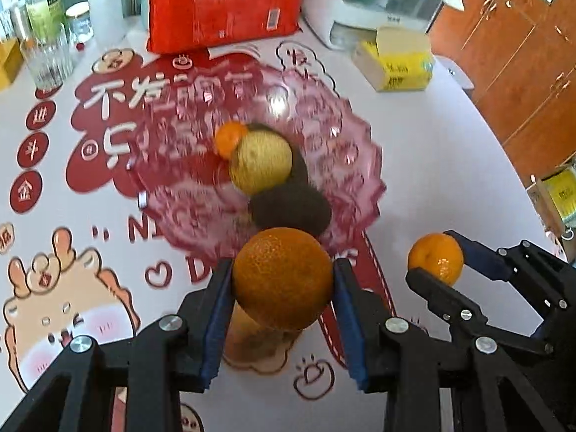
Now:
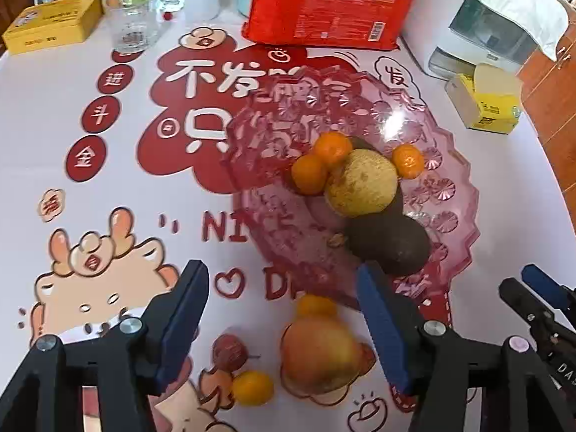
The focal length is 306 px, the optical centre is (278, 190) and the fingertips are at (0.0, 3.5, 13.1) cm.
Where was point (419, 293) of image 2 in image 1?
[333, 252]
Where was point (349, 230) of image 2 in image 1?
[250, 207]
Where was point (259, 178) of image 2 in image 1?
[165, 177]
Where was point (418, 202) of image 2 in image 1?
[326, 169]
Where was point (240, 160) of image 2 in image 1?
[145, 165]
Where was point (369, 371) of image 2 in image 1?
[301, 333]
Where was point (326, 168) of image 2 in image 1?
[227, 156]
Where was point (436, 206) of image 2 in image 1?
[342, 169]
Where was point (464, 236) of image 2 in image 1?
[371, 193]
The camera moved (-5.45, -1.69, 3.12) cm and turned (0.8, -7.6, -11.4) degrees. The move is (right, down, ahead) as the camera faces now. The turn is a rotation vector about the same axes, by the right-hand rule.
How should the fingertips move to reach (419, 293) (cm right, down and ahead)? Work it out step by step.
In image 1: (333, 252)
Lens distortion: too large to triangulate
Depth: about 22.9 cm
Right of the camera: about 11.9 cm
Down from the camera: about 8.7 cm
From the fingertips = (right, down, depth) - fingertips = (11.9, 8.7, 22.9) - (0.0, 3.5, 13.1) = (11.9, 5.2, 9.8) cm
Between the fingers? no
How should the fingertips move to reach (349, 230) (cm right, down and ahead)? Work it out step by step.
In image 1: (250, 207)
Lens distortion: small
Corrected for the turn = (250, 207) rotated by (-0.8, 7.6, 11.4) degrees = (287, 209)
Parallax in x = 287 - 349 = -62 px
Pixels from centre = 287 - 278 = 9 px
Depth = (focal length * move right - pixels from centre * move ahead) / parallax = (306 * (-5.45) - 9 * 3.12) / (-62) = (-1667.7 - 28.08) / (-62) = -1695.78 / (-62) = 27.4 cm
Right of the camera = (x - centre x) * depth / focal length = (349 - 278) * 27.4 / 306 = 6.4 cm
Down from the camera = (y - centre y) * depth / focal length = (230 - 190) * 27.4 / 306 = 3.6 cm
From the fingertips = (right, down, depth) - fingertips = (6.4, 3.6, 27.4) - (0.0, 3.5, 13.1) = (6.4, 0.1, 14.3) cm
Between the fingers? no
